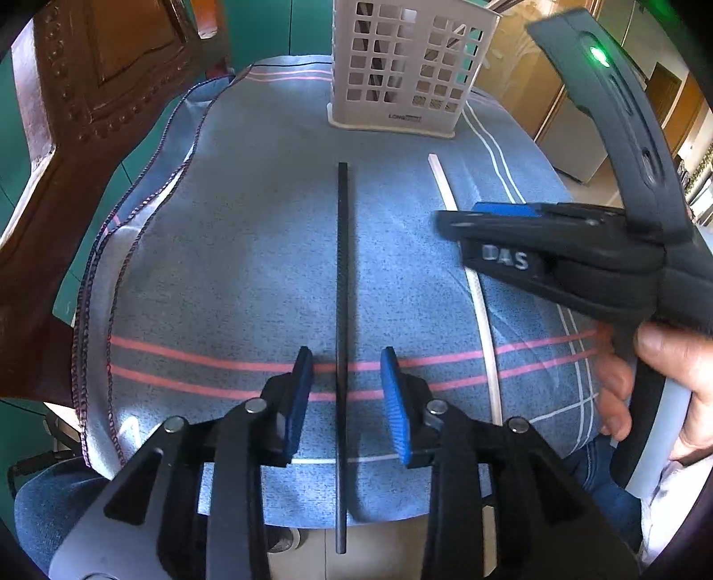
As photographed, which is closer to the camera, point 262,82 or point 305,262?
point 305,262

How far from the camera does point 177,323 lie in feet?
0.357

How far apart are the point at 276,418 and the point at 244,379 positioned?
0.037 metres

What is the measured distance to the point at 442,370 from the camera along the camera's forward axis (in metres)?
0.115

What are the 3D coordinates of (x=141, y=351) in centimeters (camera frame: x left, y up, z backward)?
(9.5, -3.0, -9.8)

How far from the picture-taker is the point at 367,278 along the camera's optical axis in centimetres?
13.5

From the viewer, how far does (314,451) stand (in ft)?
0.307

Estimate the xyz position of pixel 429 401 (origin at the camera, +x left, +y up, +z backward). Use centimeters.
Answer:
(-2.7, -3.6, -7.9)

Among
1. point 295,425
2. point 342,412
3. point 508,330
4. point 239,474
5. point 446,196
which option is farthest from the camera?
point 446,196

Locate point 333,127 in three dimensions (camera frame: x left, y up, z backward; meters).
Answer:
(0.010, 0.135, -0.201)

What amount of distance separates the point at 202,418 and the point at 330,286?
0.276ft

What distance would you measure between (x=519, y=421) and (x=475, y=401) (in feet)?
0.162

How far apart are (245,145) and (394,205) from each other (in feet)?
0.390

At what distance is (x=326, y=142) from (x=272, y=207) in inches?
3.15

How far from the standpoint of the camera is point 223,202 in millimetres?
146

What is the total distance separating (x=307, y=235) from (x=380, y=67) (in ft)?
0.477

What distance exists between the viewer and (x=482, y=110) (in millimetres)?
254

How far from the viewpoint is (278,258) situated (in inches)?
5.28

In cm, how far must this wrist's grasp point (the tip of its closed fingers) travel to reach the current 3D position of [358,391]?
2.5

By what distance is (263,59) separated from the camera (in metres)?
0.230

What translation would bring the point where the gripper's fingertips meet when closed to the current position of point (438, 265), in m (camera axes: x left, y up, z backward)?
(-0.051, 0.047, -0.013)

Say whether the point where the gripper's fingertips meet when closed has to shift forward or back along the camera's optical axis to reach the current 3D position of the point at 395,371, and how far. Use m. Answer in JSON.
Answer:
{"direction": "back", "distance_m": 0.033}

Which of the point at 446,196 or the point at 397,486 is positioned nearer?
the point at 397,486

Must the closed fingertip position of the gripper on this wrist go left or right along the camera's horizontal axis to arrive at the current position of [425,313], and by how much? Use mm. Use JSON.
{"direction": "right", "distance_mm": 39}

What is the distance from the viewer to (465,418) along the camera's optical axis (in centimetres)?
6.8

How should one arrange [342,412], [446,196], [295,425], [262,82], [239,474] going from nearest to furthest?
[239,474]
[295,425]
[342,412]
[446,196]
[262,82]

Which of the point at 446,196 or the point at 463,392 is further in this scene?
the point at 446,196
